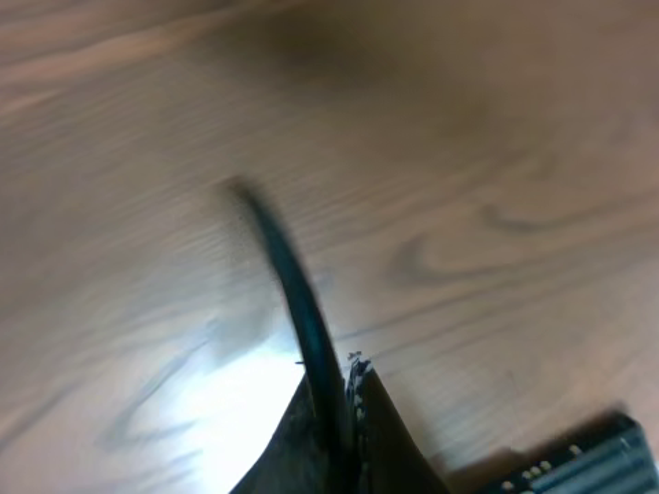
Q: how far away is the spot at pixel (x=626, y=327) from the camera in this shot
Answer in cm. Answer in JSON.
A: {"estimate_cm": 35.9}
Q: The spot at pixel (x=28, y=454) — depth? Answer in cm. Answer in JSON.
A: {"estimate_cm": 30.0}
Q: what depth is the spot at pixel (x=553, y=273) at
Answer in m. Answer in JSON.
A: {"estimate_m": 0.346}
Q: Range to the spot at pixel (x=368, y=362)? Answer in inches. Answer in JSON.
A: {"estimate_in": 13.0}
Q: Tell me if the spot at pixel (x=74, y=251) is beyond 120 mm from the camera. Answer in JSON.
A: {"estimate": true}
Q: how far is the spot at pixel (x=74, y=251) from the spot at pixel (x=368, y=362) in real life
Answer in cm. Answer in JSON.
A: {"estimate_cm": 21.7}
